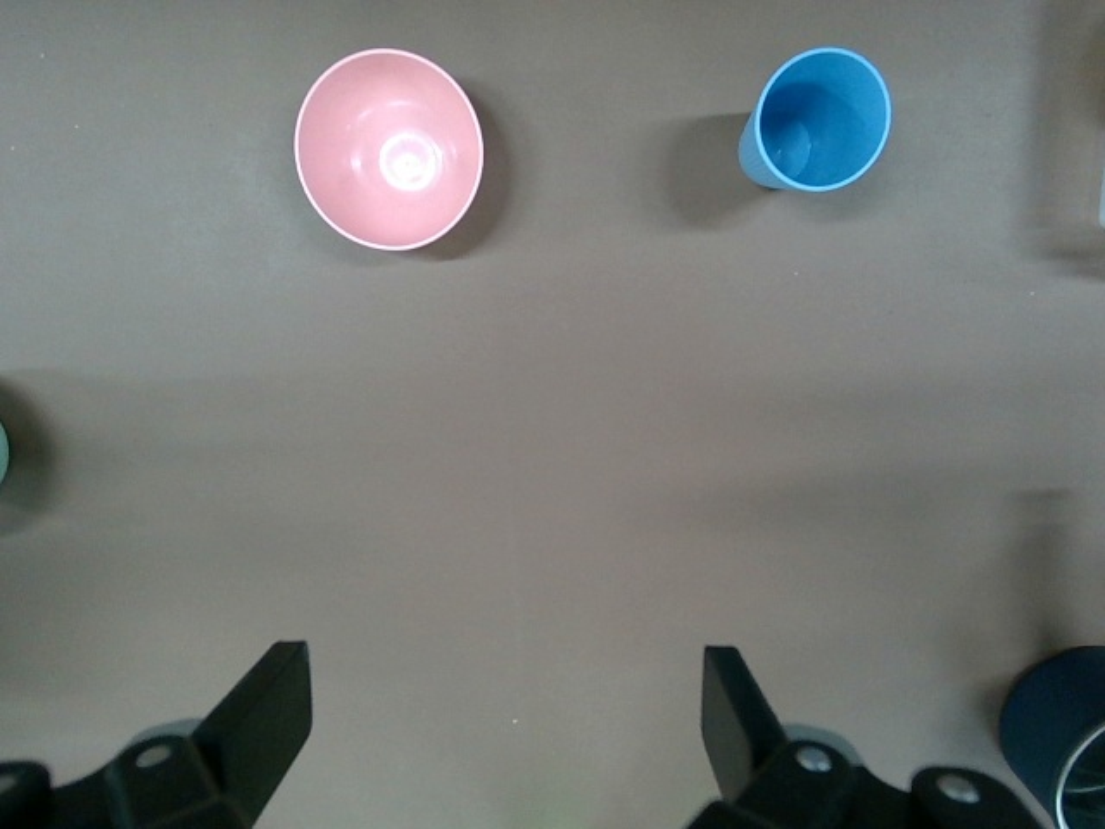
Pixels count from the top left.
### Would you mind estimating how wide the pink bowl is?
13.4cm

